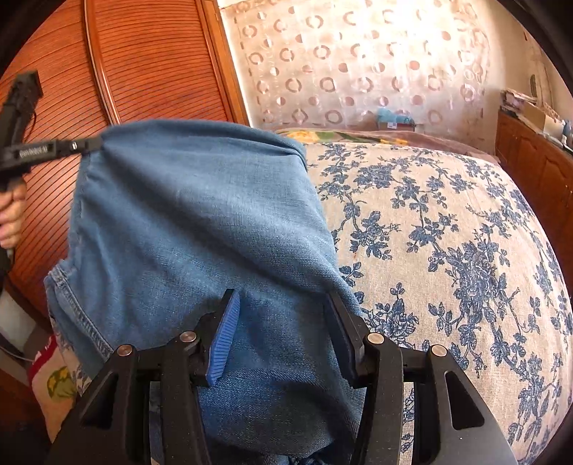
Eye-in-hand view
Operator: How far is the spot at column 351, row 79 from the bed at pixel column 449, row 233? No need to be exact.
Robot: ~193 cm
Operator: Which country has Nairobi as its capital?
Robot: Nairobi is the capital of Kenya.
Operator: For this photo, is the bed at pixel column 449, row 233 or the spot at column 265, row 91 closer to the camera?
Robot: the bed at pixel column 449, row 233
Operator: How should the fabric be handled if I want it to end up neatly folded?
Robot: Hold the edges, smooth out wrinkles
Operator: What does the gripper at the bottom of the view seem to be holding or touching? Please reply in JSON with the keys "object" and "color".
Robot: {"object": "cloth", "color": "blue"}
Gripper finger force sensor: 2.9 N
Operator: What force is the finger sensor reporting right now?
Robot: 2.9 N
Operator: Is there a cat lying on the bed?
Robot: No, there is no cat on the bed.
